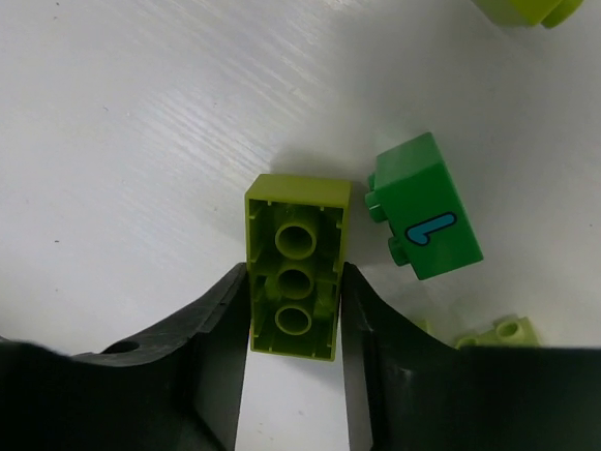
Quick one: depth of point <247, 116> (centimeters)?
13.7 cm
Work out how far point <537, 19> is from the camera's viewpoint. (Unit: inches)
3.3 in
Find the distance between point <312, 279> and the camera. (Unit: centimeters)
13.2 cm
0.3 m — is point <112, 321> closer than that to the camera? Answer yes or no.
yes
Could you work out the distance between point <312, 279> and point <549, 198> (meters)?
0.082 m
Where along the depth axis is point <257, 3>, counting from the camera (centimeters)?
12.0 cm
